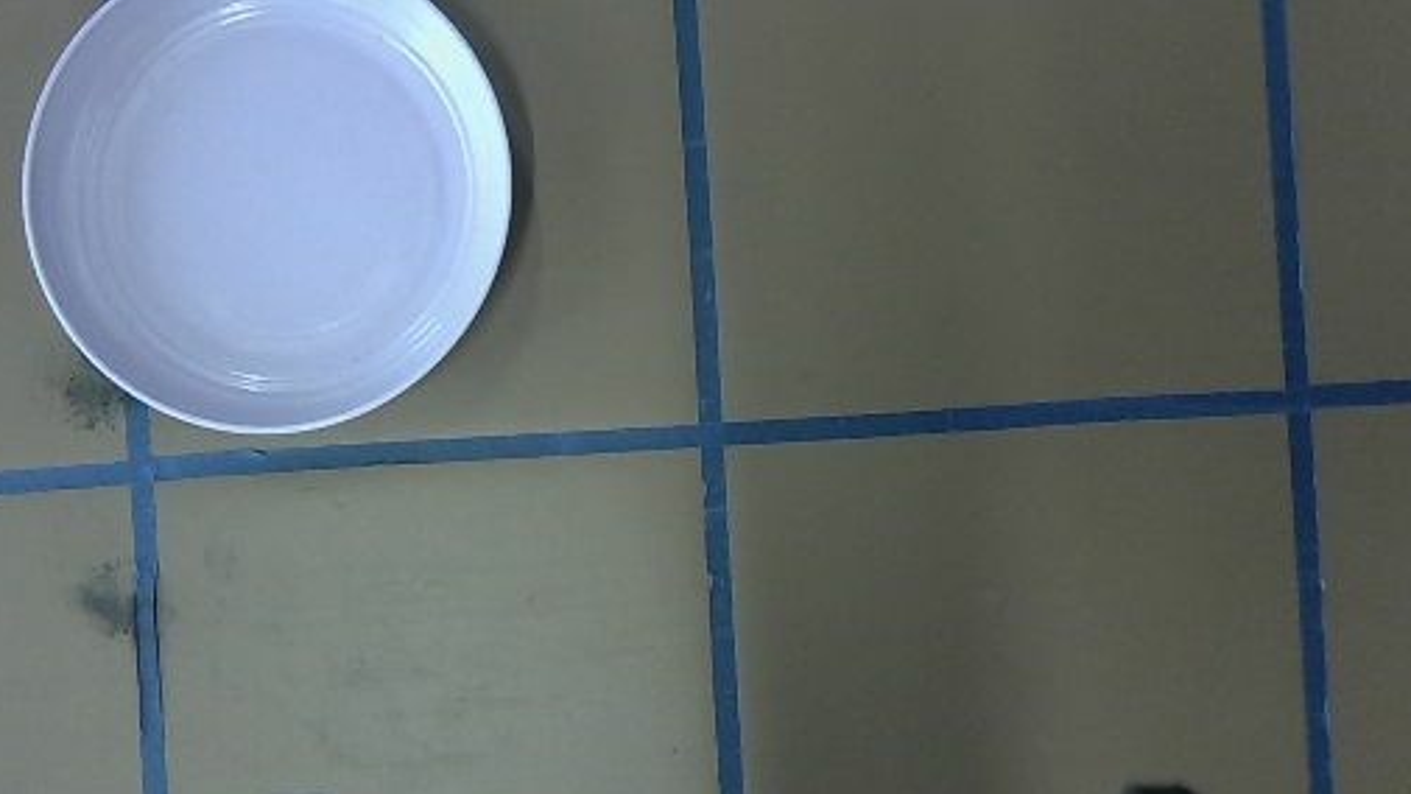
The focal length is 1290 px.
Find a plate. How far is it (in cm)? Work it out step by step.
Position in the image: (266, 174)
Edges: (23, 187), (509, 187)
Apparent size = 509 - 23 = 486 px
Physical size ~ 19.8 cm
Depth = focal length * physical size / apparent size = 1290 * 19.8 / 486 = 52.6 cm
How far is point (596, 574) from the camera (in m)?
0.537
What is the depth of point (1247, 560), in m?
0.529
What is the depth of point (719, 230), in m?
0.538
